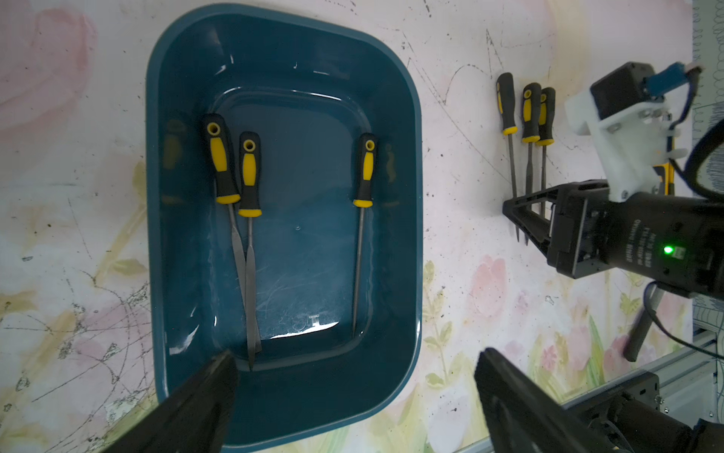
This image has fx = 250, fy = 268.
1. What's the depth of the point at x=491, y=158 in this frame? A rough figure will do.
about 292mm
2. Tell me the distance from the viewpoint to the point at x=295, y=435. A rough figure will do.
about 161mm
3. In this picture, how far from the camera is the point at x=615, y=187? A rough figure will do.
about 191mm
4. What distance separates the point at x=244, y=276 from the camera? A rough figure will do.
about 205mm
5. Find the depth of the point at x=312, y=55. A rough figure will do.
about 181mm
6. I want to know how far the point at x=474, y=302 is from the camera. A rough figure will do.
about 289mm
7. the depth at the point at x=473, y=417? A rough figure will do.
about 292mm
8. Can you measure the point at x=295, y=435 to the point at x=473, y=417? A rough figure will do.
about 233mm
